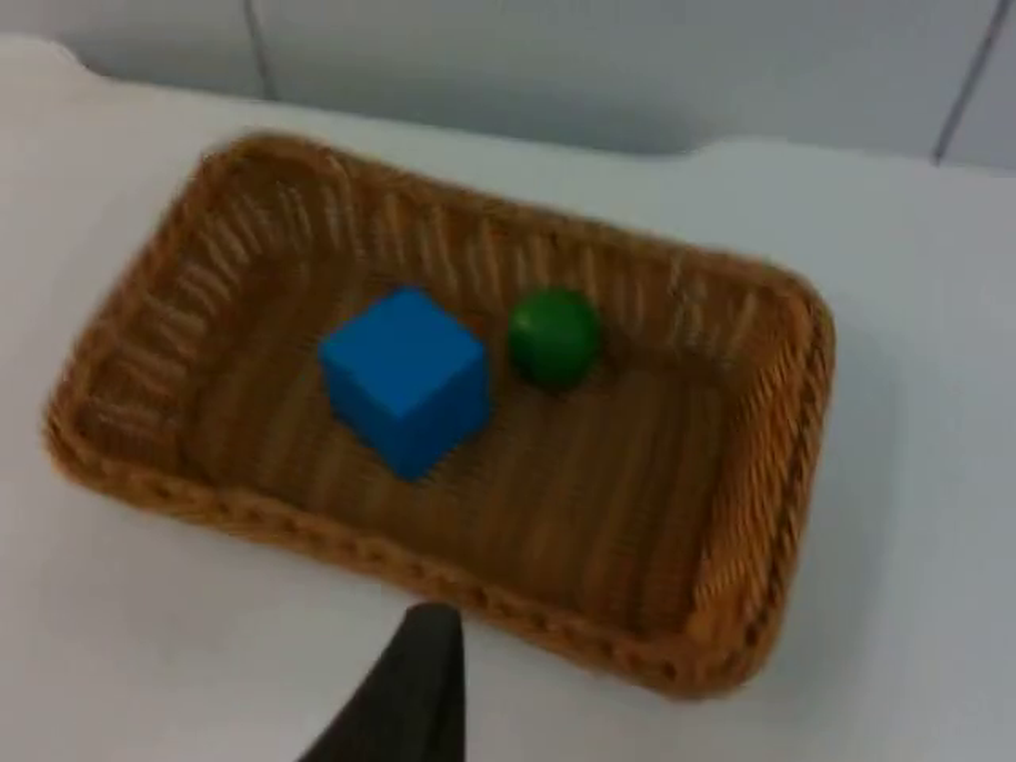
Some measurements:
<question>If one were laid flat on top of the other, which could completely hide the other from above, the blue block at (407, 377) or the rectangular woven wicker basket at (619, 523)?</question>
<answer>the rectangular woven wicker basket</answer>
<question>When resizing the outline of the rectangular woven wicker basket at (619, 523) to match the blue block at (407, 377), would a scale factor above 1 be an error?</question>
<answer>yes</answer>
